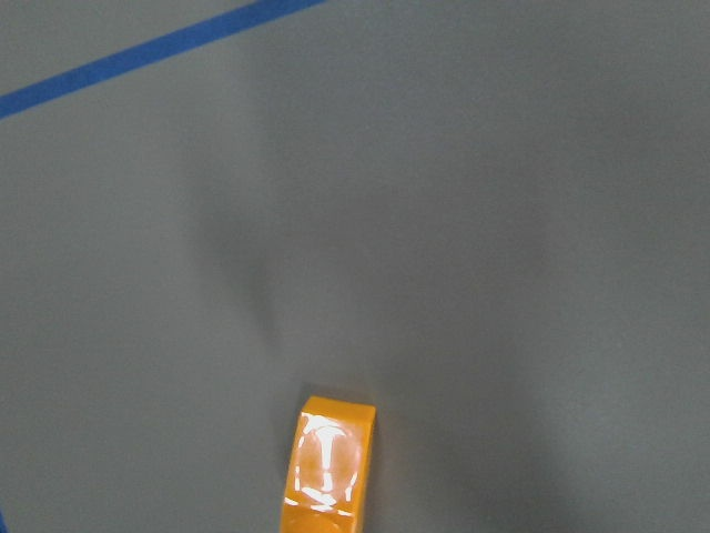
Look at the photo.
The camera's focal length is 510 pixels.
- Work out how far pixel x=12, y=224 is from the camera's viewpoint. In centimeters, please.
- About 25.4 cm
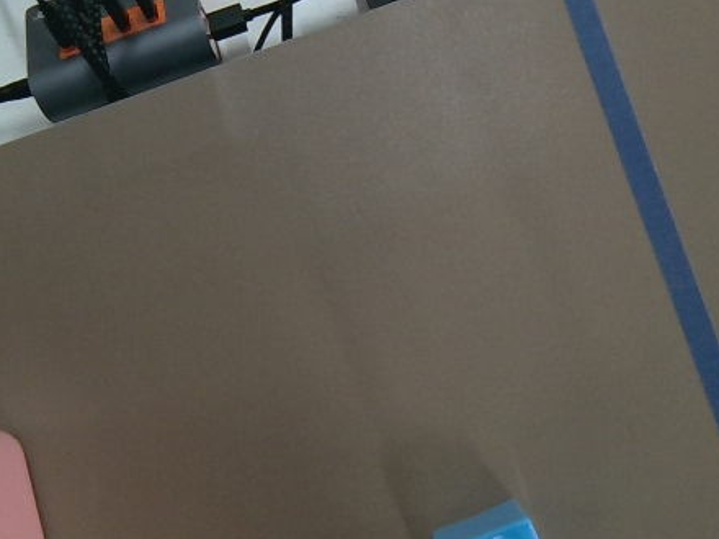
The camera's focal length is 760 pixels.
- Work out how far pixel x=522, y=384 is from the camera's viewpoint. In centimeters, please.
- About 27.0 cm
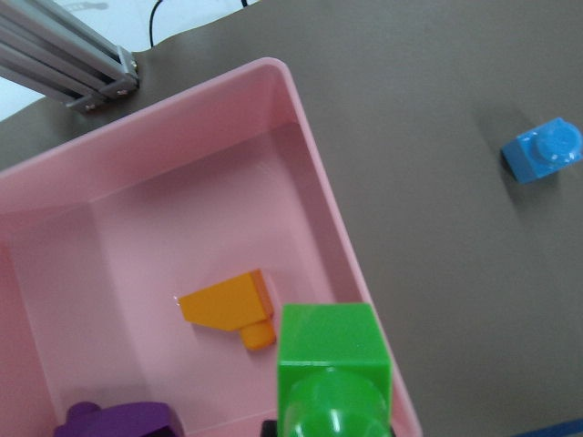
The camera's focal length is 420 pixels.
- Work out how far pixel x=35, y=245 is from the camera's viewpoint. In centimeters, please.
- About 39.7 cm
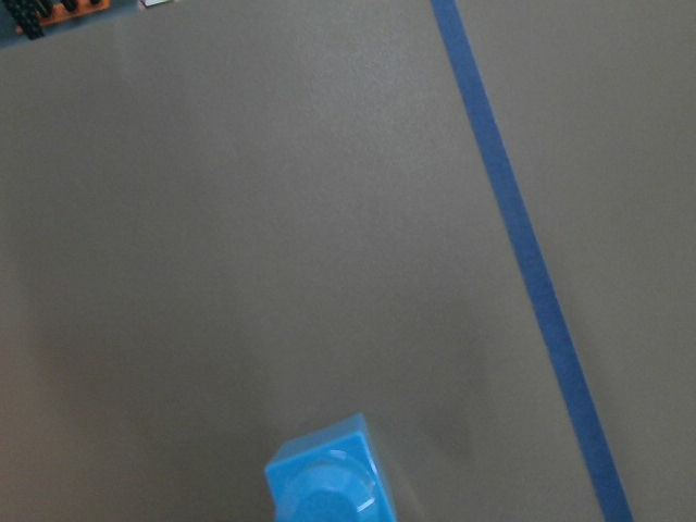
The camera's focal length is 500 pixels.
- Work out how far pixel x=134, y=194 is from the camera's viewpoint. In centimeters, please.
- About 20.7 cm
